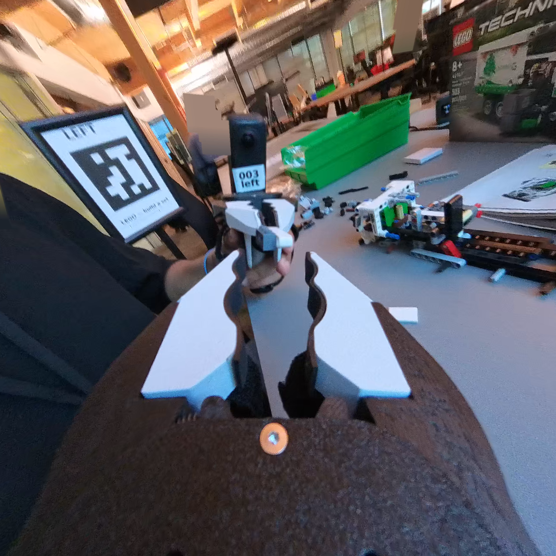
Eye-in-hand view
Input: What's the camera's distance to the spot at pixel 275,171 in cm?
Output: 87.5
Input: What's the camera's distance to the green bin near 345,144 in cm?
Output: 55.3
Input: What's the camera's distance to the instruction booklet near 510,192 in cm?
Output: 28.9
Input: What's the camera's distance to the partly built white truck model near 400,217 in cm?
Output: 29.0
Input: What's the camera's distance to the spot at pixel 369,513 in cm?
Output: 4.0
Input: What's the camera's distance to the spot at pixel 225,284 in cm?
Output: 10.3
